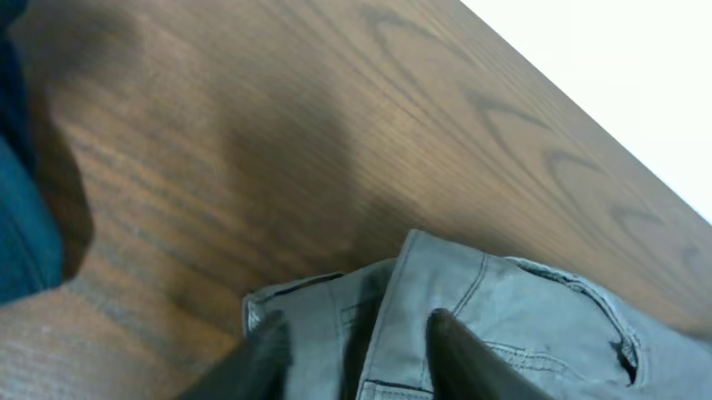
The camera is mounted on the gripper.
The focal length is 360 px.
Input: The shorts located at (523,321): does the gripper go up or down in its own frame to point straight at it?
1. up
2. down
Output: 2
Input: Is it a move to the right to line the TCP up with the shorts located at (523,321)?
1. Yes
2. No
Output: 1
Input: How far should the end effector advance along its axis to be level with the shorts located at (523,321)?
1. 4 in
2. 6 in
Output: 1
